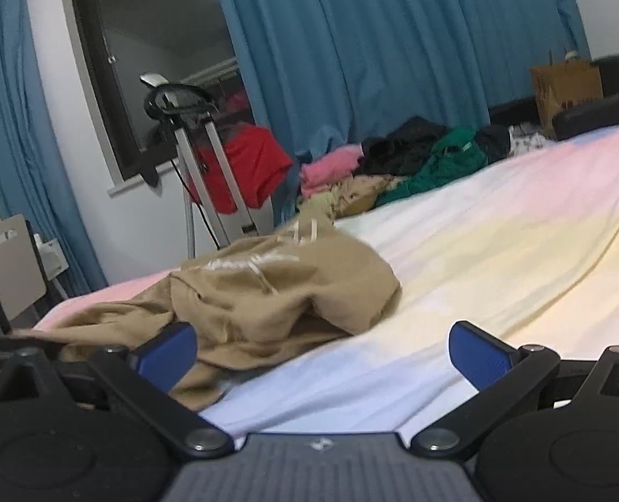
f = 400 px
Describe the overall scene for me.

The view is from a gripper looking across a bed with a pastel multicolored sheet. A tan garment lies crumpled in front, with a pile of other clothes further back. Behind the bed are blue curtains, a dark window and a stand with something red hanging by it.

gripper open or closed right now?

Open

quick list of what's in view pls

Tan garment, pastel sheet, clothes pile, blue curtains, window, metal stand, brown bag, gripper

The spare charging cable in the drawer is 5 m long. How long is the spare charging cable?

The spare charging cable is 5 m long.

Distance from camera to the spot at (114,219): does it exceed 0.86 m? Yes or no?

yes

